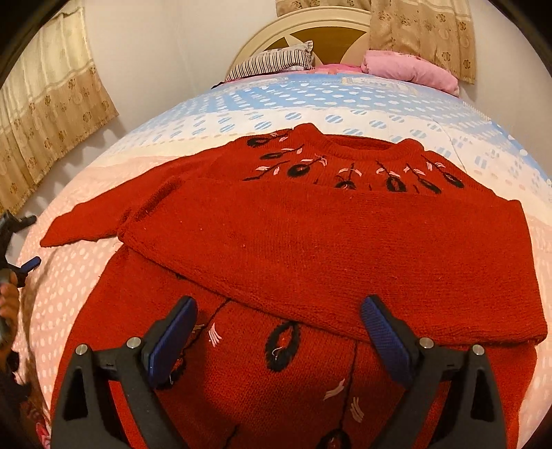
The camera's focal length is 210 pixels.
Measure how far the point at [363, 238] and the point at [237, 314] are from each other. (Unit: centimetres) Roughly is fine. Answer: roughly 9 centimetres
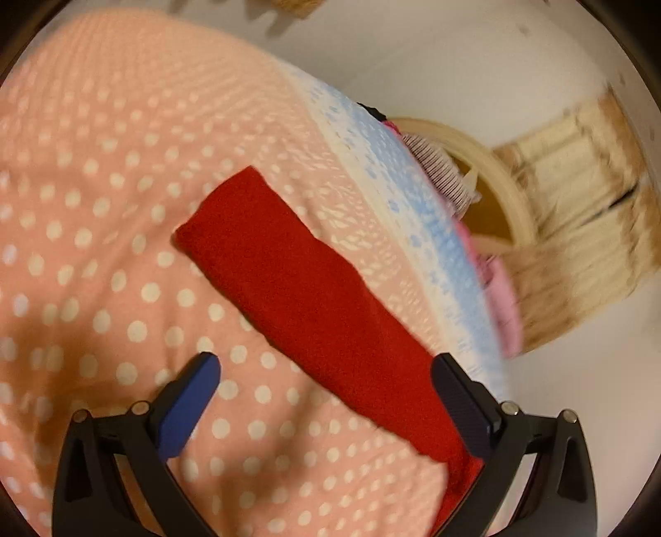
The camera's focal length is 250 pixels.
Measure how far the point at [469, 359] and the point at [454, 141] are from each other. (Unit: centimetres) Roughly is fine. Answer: roughly 167 centimetres
